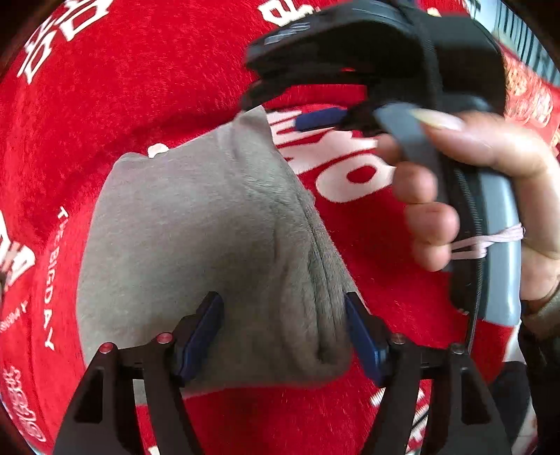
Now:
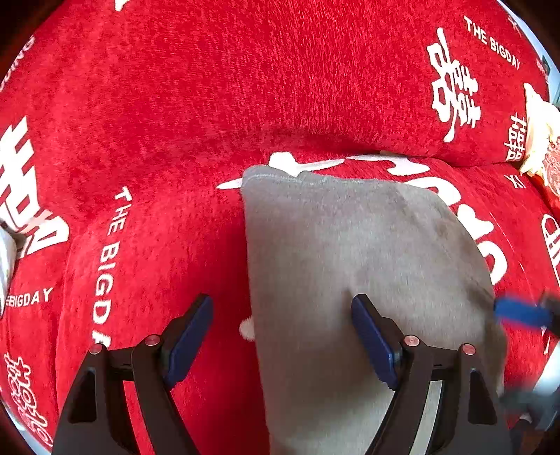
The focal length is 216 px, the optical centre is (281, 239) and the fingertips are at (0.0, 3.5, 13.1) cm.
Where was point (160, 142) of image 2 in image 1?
[70, 166]
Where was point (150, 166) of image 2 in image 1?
[70, 185]
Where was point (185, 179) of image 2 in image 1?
[96, 188]
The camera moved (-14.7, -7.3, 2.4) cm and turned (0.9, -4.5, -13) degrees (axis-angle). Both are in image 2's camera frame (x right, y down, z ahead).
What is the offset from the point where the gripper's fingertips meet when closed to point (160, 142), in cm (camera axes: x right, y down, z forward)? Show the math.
In image 1: (70, 166)
Lens distortion: too large to triangulate
Estimated depth ≈ 20.7 cm
Right of the camera ≈ -14.4 cm
Down from the camera ≈ -11.3 cm
Offset = (right, down, depth) - fingertips = (-14.4, -11.3, 20.7) - (0.0, 3.5, 13.1) = (-14.4, -14.8, 7.6) cm
Between the fingers? no
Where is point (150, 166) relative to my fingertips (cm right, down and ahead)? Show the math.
In image 1: (70, 185)
Lens distortion: too large to triangulate
Estimated depth ≈ 23.6 cm
Right of the camera ≈ -17.4 cm
Down from the camera ≈ -9.7 cm
Offset = (right, down, depth) - fingertips = (-17.4, -9.7, 23.6) - (0.0, 3.5, 13.1) = (-17.4, -13.2, 10.5) cm
Between the fingers? no
